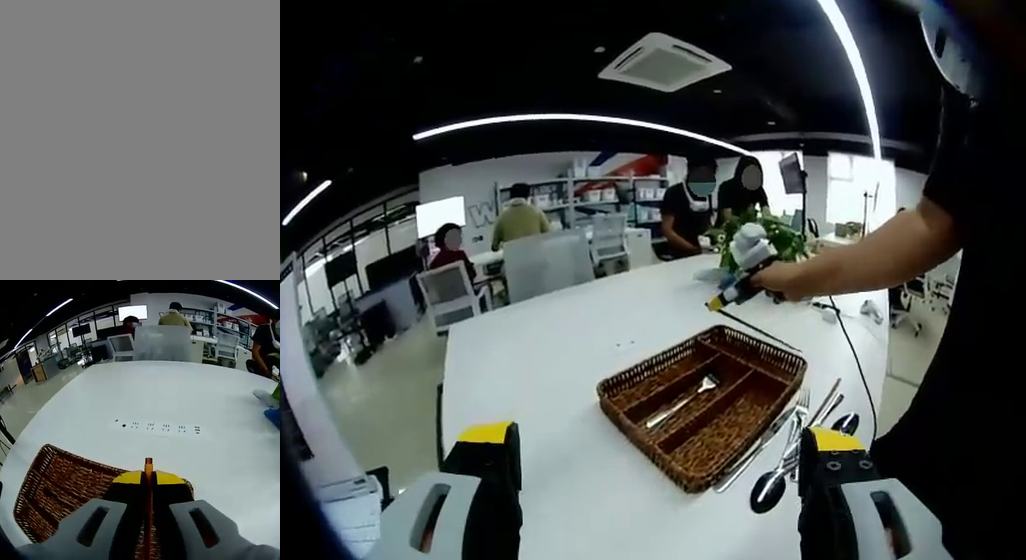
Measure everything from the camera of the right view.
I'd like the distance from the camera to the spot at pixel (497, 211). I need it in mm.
4524 mm
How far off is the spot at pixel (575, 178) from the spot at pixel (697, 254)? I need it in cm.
432.6 cm
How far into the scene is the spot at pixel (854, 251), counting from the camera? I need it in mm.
296 mm
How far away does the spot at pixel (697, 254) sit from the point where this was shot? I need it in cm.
171.7 cm
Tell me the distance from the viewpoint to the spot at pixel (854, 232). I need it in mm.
3018 mm
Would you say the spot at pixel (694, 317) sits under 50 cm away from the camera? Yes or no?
no
